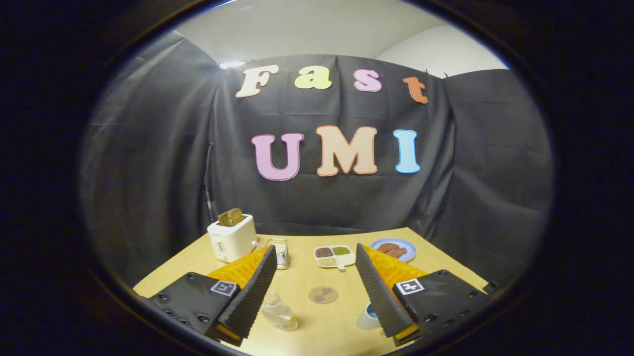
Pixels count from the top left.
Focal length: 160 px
Let me check the distance from point [300, 174] to point [368, 198]. [mm] Use a full sentence.
Point [300, 174] and point [368, 198] are 430 mm apart.
If you measured straight from point [343, 234] to point [228, 123] with a ruler, what would you get? [mm] Use a full sentence.
The direct distance between point [343, 234] and point [228, 123] works out to 1085 mm.
I'd like the distance from the camera to point [429, 83]. [mm] Use a full sentence.
Judging by eye, point [429, 83] is 838 mm from the camera.
For this image, is point [347, 160] less than 530 mm away from the camera? True or false?
False
i need the depth for point [300, 174]
[mm] Use a full sentence.
The camera depth at point [300, 174] is 917 mm.
Next, the distance between point [347, 160] and point [388, 137]. [mm] Use a full sentence.
The Euclidean distance from point [347, 160] to point [388, 137] measures 320 mm.
What's the z-distance of point [388, 137] from the camera? [mm] Use a full sentence.
Point [388, 137] is at a depth of 912 mm.
From the camera, how far is point [343, 234]? [mm] Use a full sentence.
Looking through the camera, point [343, 234] is about 952 mm away.
